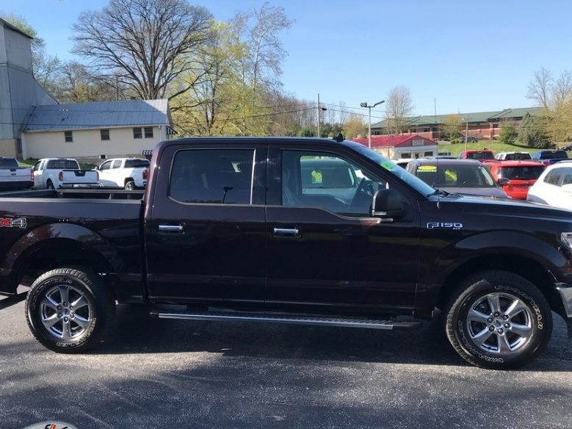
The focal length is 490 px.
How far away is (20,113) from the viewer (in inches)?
1709

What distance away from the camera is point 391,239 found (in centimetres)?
417

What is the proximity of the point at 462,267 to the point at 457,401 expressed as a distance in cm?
115

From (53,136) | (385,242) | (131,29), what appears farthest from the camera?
(131,29)

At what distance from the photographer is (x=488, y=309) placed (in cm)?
421

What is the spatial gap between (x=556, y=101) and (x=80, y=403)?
8389cm

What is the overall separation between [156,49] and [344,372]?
183ft

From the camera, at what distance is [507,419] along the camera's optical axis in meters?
3.45

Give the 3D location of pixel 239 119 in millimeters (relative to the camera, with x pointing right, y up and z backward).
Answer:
(-4792, 9637, -49822)

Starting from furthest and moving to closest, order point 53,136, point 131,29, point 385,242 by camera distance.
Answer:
1. point 131,29
2. point 53,136
3. point 385,242

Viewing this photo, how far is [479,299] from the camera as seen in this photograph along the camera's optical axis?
418cm

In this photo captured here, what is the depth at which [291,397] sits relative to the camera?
12.2 ft

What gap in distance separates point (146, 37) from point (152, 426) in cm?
5671

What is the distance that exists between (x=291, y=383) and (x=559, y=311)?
7.84 feet

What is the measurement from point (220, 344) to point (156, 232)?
1.33 metres

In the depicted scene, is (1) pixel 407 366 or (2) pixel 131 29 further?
(2) pixel 131 29

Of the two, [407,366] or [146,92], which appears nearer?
[407,366]

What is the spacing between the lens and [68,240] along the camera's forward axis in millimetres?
4467

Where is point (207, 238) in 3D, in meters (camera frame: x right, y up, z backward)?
(-0.70, -0.21, -4.33)

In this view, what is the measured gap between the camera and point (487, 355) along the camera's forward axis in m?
4.19

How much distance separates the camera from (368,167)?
4384mm

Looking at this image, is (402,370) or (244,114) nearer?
(402,370)

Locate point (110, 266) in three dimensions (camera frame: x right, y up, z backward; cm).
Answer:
(-163, -48, -448)
